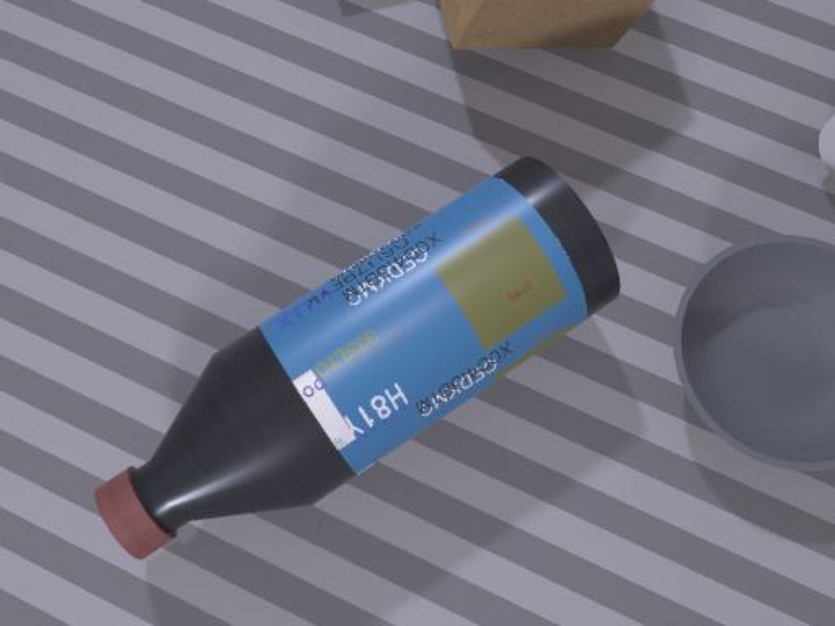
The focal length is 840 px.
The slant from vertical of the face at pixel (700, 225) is 90 degrees.
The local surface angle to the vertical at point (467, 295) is 77 degrees.
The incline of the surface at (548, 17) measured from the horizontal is 90 degrees.
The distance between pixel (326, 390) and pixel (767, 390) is 0.177 meters.
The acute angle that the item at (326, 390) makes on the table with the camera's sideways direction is 34 degrees.
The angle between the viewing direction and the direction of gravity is 15 degrees.
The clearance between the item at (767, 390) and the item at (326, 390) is 0.024 meters.
